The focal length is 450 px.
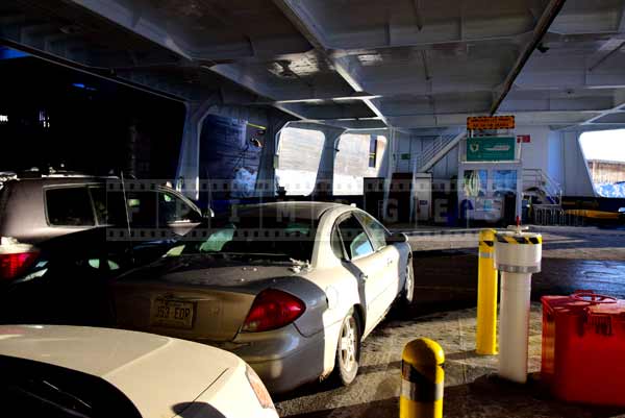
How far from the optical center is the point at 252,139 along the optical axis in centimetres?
2198

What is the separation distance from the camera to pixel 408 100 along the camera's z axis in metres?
19.6

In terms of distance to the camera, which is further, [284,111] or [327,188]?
[327,188]

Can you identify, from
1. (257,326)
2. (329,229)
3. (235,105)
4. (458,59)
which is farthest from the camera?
(235,105)

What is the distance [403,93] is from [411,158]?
36.9 feet

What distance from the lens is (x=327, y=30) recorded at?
1090 cm

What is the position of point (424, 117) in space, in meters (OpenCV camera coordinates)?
(5.55, -4.54, 22.44)

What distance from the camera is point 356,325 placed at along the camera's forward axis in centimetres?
384

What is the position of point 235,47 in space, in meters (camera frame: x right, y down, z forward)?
(-2.01, -4.23, 11.87)

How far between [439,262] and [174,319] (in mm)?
7831

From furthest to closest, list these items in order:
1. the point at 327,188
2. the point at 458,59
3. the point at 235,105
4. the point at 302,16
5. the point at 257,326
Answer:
the point at 327,188 → the point at 235,105 → the point at 458,59 → the point at 302,16 → the point at 257,326

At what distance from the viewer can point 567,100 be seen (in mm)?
18609

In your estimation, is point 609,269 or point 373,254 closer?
point 373,254

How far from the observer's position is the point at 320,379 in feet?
11.0

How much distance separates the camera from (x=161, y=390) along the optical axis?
171cm

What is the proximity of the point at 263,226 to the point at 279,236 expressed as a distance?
30 centimetres

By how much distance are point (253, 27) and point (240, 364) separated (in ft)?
33.2

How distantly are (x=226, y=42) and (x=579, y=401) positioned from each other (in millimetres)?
11133

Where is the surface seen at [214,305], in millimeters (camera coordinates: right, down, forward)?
(-656, 646, 3018)

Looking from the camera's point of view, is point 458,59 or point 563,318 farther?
point 458,59

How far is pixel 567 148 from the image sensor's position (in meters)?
25.6

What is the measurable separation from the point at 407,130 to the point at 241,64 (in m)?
14.7

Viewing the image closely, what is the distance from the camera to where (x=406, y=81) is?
606 inches
